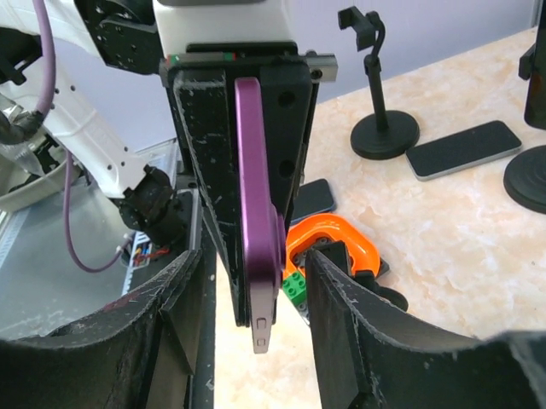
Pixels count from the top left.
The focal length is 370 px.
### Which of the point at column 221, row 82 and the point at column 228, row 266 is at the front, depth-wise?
The point at column 221, row 82.

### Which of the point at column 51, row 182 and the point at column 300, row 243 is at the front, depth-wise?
The point at column 300, row 243.

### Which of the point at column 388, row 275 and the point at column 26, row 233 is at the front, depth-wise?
The point at column 388, row 275.

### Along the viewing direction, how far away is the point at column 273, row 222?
Around 99 millimeters.

